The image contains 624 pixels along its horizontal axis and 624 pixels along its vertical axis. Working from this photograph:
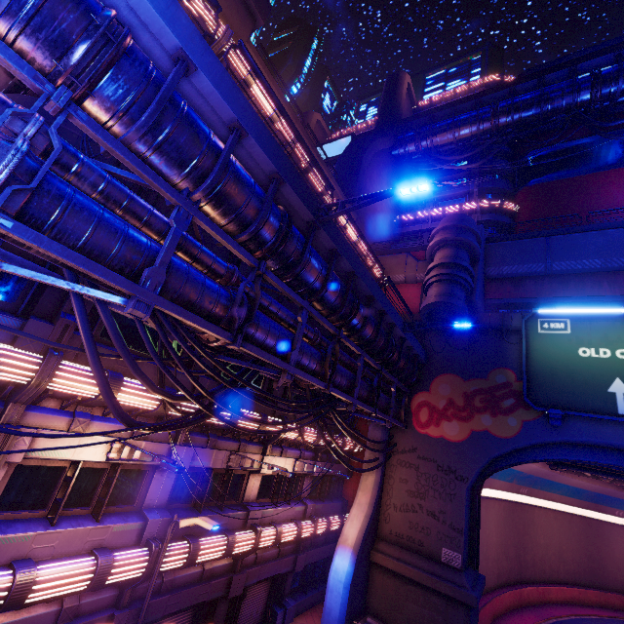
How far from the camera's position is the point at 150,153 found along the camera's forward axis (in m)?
6.11

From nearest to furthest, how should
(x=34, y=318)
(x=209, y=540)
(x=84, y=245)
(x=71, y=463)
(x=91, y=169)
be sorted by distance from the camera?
(x=84, y=245) → (x=91, y=169) → (x=34, y=318) → (x=71, y=463) → (x=209, y=540)

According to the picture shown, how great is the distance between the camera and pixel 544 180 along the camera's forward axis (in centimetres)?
3344

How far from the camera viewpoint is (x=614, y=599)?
3159 cm

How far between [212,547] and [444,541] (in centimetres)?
1234

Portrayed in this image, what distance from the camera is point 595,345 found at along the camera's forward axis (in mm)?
16344

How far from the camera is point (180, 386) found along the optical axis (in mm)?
7184

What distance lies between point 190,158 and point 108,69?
69.1 inches

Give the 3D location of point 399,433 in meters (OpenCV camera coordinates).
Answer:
(5.59, 7.78, 20.00)

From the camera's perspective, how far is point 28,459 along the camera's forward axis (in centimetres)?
810

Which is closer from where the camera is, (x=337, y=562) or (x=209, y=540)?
(x=209, y=540)

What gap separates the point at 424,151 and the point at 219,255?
35.7 meters

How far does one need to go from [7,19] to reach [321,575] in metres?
26.7

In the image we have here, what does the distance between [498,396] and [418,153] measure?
3192 centimetres

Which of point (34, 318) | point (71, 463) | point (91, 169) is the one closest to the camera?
point (91, 169)

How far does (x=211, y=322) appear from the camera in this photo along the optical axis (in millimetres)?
7762

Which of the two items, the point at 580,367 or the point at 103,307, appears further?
the point at 580,367

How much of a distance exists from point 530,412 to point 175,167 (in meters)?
20.1

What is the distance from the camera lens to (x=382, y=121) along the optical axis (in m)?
39.8

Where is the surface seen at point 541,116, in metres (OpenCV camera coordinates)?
(23.14, -19.70, 31.44)

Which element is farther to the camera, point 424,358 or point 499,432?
point 424,358

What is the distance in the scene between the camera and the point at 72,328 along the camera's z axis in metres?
8.16

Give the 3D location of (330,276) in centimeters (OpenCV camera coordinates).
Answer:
(61, -121, 1058)
